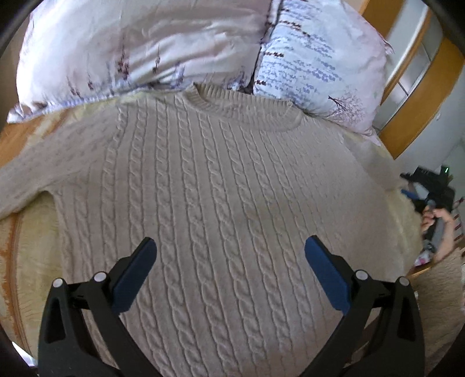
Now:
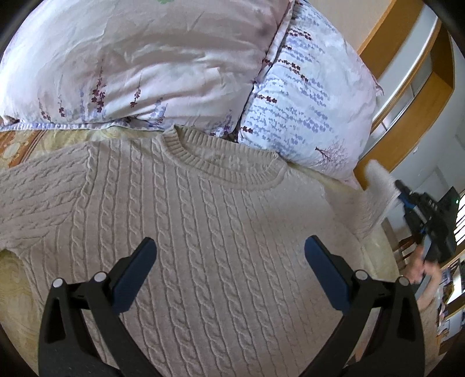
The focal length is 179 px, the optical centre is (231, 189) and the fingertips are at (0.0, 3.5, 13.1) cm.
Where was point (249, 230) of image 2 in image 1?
[268, 161]
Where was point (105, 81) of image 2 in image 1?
[128, 54]
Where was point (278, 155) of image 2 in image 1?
[293, 104]
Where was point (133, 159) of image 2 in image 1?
[159, 111]
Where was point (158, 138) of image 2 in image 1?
[180, 94]
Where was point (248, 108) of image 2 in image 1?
[259, 65]
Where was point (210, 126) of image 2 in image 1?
[226, 82]
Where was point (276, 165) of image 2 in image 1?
[292, 112]
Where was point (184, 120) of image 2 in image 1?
[201, 77]
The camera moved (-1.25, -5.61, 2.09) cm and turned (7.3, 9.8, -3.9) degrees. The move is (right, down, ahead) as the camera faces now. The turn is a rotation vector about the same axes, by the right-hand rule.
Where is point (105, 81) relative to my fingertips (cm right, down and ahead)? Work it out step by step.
In image 1: (128, 54)
Lens distortion: too large to triangulate
Depth by eye ≈ 15.4 cm
Right of the camera ≈ -16.2 cm
Down from the camera ≈ -14.0 cm
From the fingertips = (right, down, depth) − fingertips = (-16.2, -14.0, 15.4) − (0.0, 3.5, 13.1) = (-16.2, -17.5, 2.3) cm
Between the fingers? no
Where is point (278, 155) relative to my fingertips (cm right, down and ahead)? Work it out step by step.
In image 1: (293, 104)
Lens distortion: too large to triangulate
Depth by eye ≈ 31.2 cm
Right of the camera ≈ 8.5 cm
Down from the camera ≈ -6.2 cm
From the fingertips = (right, down, depth) − fingertips = (8.5, -6.2, 31.2) − (0.0, 3.5, 13.1) = (8.5, -9.7, 18.1) cm
Between the fingers? no
